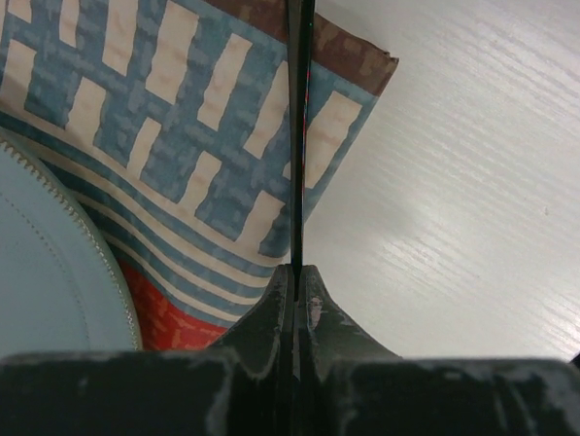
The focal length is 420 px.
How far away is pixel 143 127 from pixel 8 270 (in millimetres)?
93

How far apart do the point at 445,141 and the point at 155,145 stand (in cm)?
10.1

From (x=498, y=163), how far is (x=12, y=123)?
181mm

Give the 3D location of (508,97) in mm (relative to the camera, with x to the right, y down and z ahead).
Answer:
(71, -39, 133)

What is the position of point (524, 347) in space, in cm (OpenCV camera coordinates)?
(9.6, 5.3, 16.8)

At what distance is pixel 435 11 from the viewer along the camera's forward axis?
127mm

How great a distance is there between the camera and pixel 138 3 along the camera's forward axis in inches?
5.10

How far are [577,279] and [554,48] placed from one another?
0.085m

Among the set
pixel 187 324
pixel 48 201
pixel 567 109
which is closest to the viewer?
pixel 567 109

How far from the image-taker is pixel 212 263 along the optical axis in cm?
16.2

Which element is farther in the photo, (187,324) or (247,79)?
(187,324)

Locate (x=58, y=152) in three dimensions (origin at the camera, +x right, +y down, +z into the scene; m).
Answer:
(-0.090, -0.025, 0.165)

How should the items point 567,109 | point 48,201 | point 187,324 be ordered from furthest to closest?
1. point 187,324
2. point 48,201
3. point 567,109

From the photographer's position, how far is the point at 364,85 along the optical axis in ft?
0.405

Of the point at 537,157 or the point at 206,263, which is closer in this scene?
the point at 537,157

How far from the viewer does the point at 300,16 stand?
0.121 m

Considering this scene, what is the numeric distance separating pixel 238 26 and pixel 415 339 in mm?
137

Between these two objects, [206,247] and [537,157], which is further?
[206,247]

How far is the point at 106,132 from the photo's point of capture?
0.156 metres

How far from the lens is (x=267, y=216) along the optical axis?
14.9 centimetres

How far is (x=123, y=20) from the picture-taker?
0.135m

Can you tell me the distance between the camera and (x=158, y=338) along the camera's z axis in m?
0.182

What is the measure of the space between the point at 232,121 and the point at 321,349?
8.8 cm
